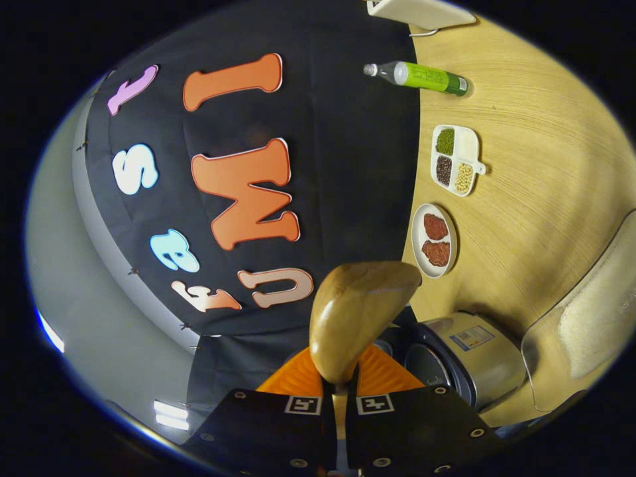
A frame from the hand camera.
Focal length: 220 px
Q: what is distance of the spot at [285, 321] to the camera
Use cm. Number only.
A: 93.4
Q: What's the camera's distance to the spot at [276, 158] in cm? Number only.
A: 55.6
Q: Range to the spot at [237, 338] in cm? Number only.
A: 102.0
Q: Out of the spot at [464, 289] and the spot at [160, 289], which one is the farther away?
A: spot at [160, 289]
